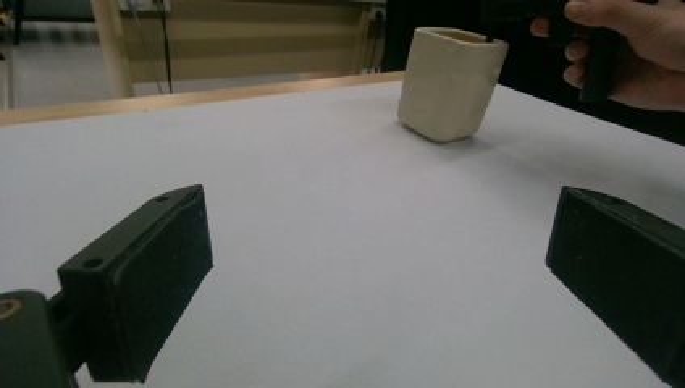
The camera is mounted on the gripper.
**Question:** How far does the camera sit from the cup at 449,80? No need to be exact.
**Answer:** Around 0.4 m.

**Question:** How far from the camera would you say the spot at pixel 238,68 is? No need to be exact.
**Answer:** Around 1.7 m.

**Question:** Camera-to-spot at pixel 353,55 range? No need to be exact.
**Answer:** Around 2.0 m.

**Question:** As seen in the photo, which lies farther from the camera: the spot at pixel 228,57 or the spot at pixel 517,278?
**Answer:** The spot at pixel 228,57.

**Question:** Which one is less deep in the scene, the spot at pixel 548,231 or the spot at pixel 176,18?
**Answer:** The spot at pixel 548,231.

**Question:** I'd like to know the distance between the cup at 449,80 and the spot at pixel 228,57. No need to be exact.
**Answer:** Around 1.5 m.

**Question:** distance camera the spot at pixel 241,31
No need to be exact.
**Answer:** Around 1.6 m.

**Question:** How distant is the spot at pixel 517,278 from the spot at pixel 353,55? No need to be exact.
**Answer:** Around 2.0 m.

